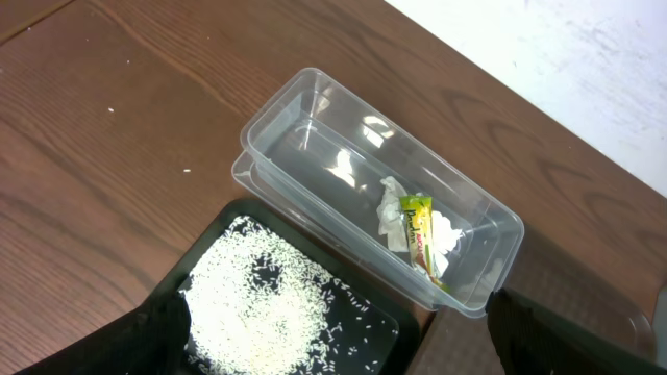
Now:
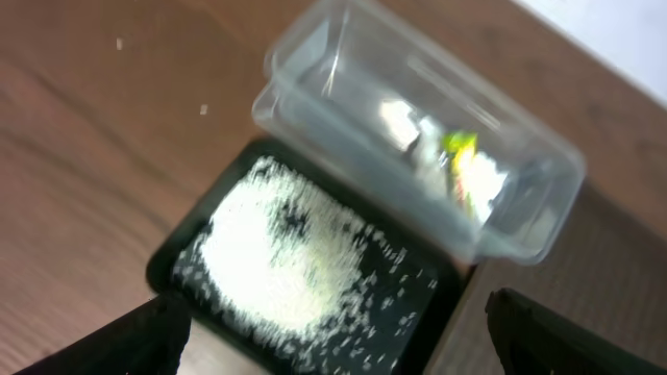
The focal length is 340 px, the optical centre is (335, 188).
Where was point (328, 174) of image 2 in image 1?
[301, 229]
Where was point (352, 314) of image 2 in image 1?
[320, 362]
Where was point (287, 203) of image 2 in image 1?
[261, 257]
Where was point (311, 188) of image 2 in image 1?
[283, 245]
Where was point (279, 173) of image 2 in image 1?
[254, 231]
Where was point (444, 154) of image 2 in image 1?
[405, 211]
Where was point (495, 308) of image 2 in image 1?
on the gripper
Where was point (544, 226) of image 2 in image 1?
[490, 281]
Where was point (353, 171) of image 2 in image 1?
[323, 226]
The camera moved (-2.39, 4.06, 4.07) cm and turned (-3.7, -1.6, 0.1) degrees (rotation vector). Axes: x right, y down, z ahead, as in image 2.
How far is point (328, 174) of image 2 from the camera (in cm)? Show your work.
In image 1: (301, 229)
Lens distortion: small
Corrected for the turn = (301, 229) rotated by (3.7, 1.6, -0.1) degrees = (311, 207)
Disparity in y = 207 - 174 = 33 px
Pixels from centre = 207 - 188 = 19 px
Depth = (focal length * move down - pixels from centre * move ahead) / disparity = (340 * 4.06 - 19 * 4.07) / 33 = (1380.4 - 77.33) / 33 = 1303.07 / 33 = 39.5 cm
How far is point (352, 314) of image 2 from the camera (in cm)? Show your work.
In image 1: (320, 362)
Lens distortion: small
Corrected for the turn = (320, 362) rotated by (3.7, 1.6, -0.1) degrees = (330, 335)
Disparity in x = 330 - 352 = -22 px
Pixels from centre = 330 - 335 = -5 px
Depth = (focal length * move right - pixels from centre * move ahead) / disparity = (340 * (-2.39) - (-5) * 4.07) / (-22) = (-812.6 - (-20.35)) / (-22) = -792.25 / (-22) = 36.0 cm
